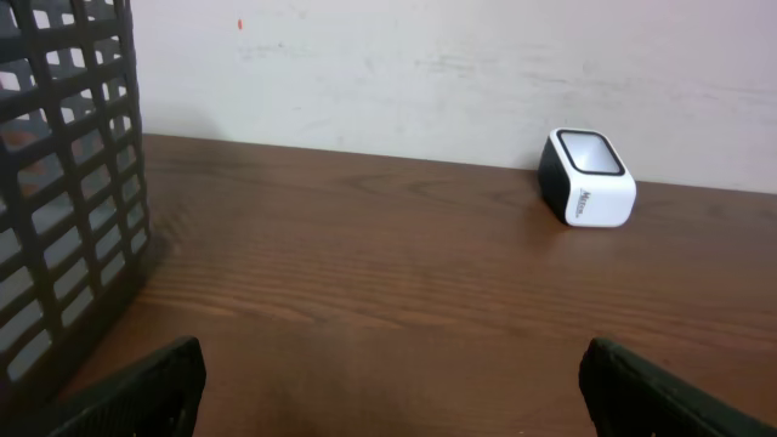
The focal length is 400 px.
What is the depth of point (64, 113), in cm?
21.7
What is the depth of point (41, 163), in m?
0.21
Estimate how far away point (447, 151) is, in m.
0.62
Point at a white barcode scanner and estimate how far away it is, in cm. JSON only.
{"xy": [586, 181], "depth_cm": 46.6}
